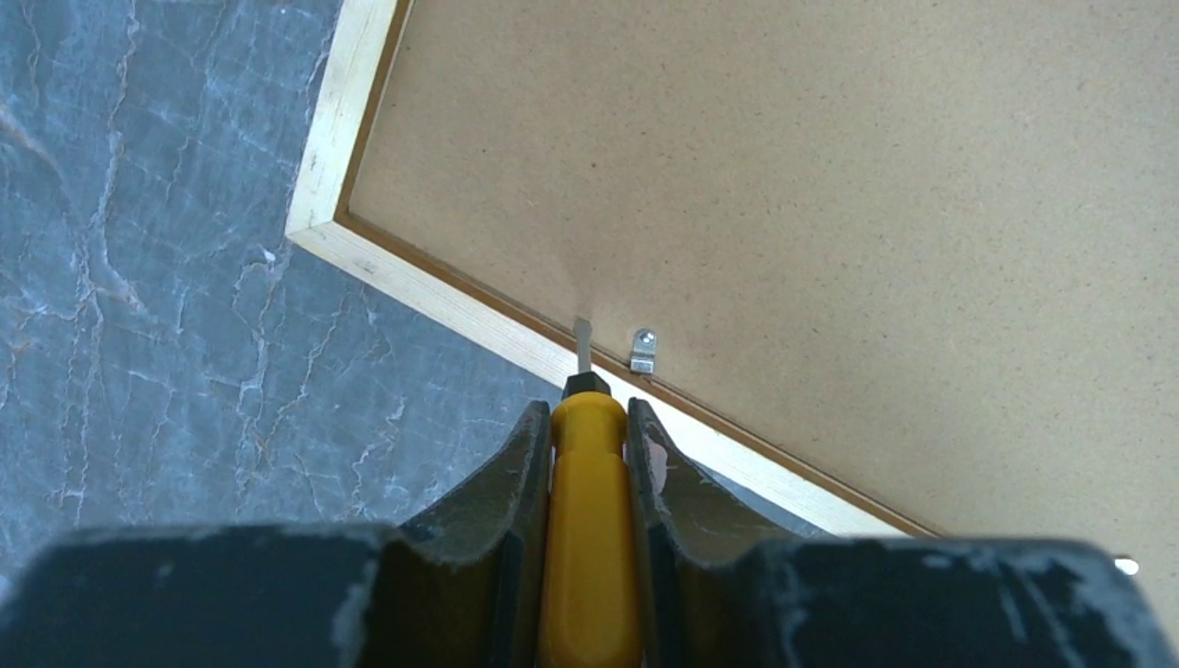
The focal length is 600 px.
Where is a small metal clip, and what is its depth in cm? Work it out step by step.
Pixel: (644, 337)
Endpoints: (641, 373), (645, 329)
Span in the image = sqrt((645 - 641)^2 + (373 - 329)^2) = 44 px
Physical span ≈ 1.5 cm
Depth = focal length * physical span / span in the image = 600 * 1.5 / 44 = 20.5 cm
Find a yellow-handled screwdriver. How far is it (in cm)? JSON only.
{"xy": [591, 633], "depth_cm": 7.9}
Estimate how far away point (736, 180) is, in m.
0.180
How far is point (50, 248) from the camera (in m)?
0.245
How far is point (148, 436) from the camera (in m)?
0.281
